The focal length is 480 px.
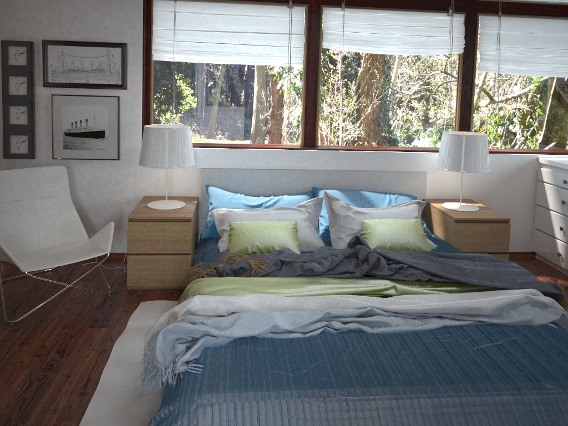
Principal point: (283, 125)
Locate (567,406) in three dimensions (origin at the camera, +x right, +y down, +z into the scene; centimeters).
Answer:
(105, 104, 179)

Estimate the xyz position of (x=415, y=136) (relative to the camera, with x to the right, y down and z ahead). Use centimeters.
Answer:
(114, 10, 420)

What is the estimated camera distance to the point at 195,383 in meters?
1.81

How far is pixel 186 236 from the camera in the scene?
10.8 ft

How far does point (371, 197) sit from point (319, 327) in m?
1.77

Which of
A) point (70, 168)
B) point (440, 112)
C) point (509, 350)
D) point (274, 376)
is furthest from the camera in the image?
point (440, 112)

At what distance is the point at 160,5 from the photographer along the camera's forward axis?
3.87 metres

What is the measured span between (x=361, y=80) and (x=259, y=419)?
9.56 ft

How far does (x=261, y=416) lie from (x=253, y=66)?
278cm

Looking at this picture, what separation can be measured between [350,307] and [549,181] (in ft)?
8.47

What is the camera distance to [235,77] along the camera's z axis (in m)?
4.01

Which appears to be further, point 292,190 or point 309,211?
point 292,190

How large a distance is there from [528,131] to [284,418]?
3538 mm

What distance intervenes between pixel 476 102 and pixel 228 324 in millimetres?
3068

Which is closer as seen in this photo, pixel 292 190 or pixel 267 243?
pixel 267 243

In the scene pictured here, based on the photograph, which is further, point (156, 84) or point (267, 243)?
point (156, 84)

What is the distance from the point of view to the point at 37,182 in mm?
3361

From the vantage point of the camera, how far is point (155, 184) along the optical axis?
387 centimetres

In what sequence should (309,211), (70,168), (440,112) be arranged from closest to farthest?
1. (309,211)
2. (70,168)
3. (440,112)

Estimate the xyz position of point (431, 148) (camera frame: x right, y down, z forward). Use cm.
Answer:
(128, 21, 420)

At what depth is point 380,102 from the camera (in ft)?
13.6

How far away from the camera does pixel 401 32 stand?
13.4ft

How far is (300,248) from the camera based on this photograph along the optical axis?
10.8 ft
